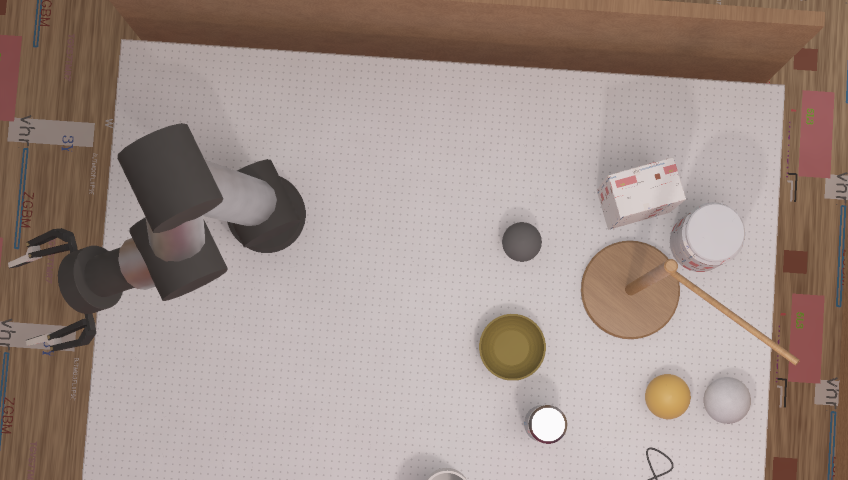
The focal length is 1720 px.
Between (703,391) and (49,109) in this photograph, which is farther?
(49,109)

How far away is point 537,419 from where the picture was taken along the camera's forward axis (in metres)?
2.348

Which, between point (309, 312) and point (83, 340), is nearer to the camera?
point (83, 340)

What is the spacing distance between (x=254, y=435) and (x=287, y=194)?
1.204ft

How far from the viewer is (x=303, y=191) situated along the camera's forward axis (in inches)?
99.02

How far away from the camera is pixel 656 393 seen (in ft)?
7.961

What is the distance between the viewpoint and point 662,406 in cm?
242.3

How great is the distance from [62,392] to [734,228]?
1407 millimetres

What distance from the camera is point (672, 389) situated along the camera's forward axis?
2422mm

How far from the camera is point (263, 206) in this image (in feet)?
7.417

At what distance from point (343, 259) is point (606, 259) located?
1.253 feet

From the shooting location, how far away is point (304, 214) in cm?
248.1

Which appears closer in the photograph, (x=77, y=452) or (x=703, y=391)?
(x=703, y=391)

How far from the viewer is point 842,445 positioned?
312.1 cm

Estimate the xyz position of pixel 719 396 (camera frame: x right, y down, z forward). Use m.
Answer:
(0.416, 0.220, 2.421)

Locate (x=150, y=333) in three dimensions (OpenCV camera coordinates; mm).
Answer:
(-397, 136, 2496)

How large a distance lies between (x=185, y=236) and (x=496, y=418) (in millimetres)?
687
